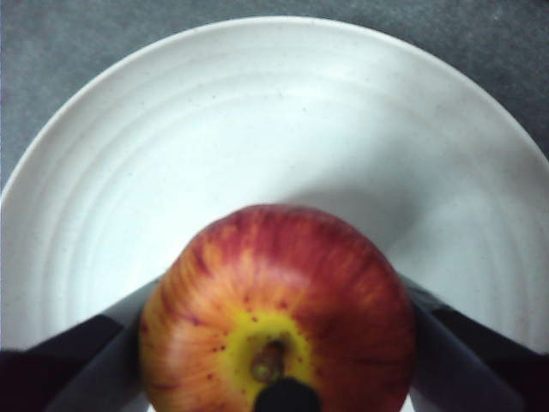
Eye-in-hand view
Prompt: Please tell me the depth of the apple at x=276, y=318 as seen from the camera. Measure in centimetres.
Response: ~8.0 cm

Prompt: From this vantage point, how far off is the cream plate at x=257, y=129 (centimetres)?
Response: ~13.8 cm

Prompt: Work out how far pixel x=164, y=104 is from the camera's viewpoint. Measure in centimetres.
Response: ~12.9 cm

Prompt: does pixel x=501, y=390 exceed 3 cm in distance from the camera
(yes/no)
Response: yes

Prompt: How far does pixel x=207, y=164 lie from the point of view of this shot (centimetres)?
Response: ~14.0 cm

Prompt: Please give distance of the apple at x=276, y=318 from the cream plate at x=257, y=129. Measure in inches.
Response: ~3.1 in

